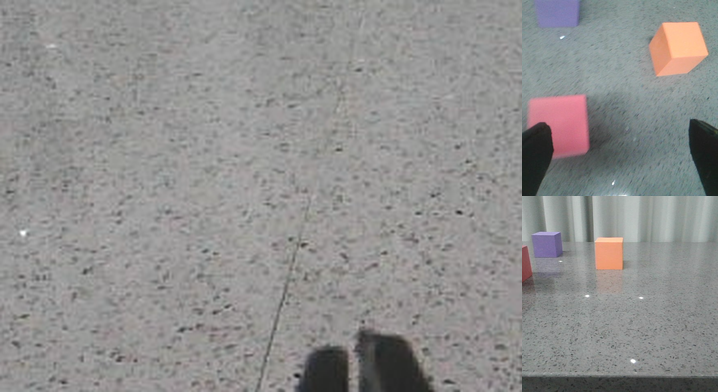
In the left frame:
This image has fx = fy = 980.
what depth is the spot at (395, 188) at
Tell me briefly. I'd say 39.2 cm.
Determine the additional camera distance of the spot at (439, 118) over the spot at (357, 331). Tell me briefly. Approximately 9.3 cm.
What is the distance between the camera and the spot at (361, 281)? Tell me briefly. 35.3 cm.
